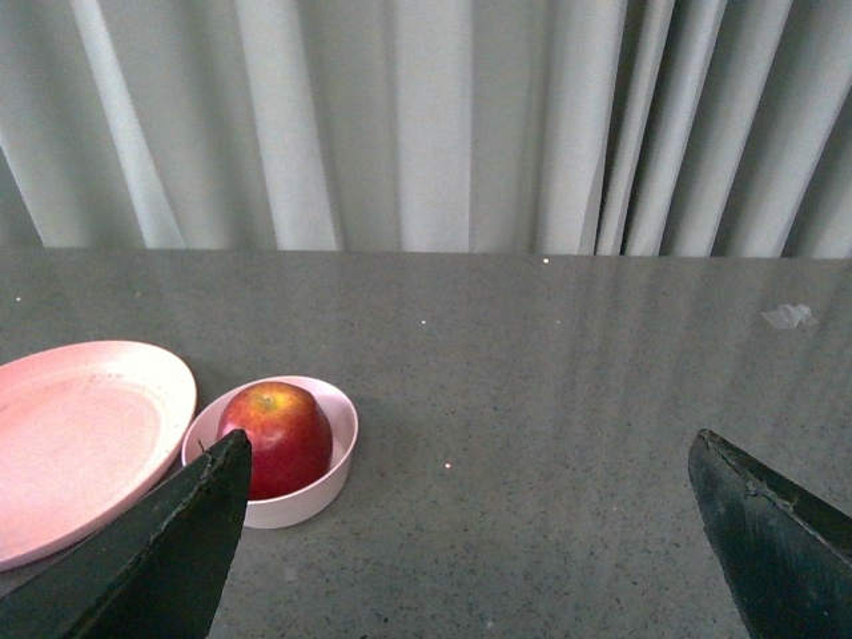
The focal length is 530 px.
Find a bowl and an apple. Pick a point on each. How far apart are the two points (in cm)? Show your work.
Bowl: pixel (282, 511), depth ≈ 34.9 cm
Apple: pixel (282, 420), depth ≈ 34.8 cm
Gap across the image ≈ 6.1 cm
Depth gap = 34.9 - 34.8 = 0.1 cm
Straight-line distance = √(gap across the image² + depth gap²) = √(6.1² + 0.1²) = 6.1 cm
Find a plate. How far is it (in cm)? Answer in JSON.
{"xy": [96, 413], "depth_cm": 44.9}
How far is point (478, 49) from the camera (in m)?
0.57
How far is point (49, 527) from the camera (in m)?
0.35
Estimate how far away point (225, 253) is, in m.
0.73
